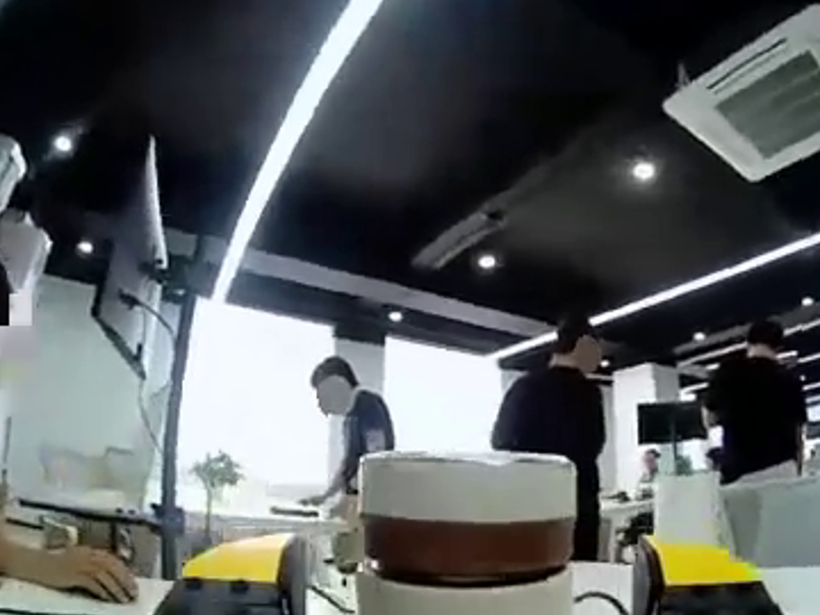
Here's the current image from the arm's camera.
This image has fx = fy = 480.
Q: How long is the white lid at pixel (404, 486) at its longest point?
A: 2 inches
Q: Camera distance of the white lid at pixel (404, 486)?
A: 4 inches
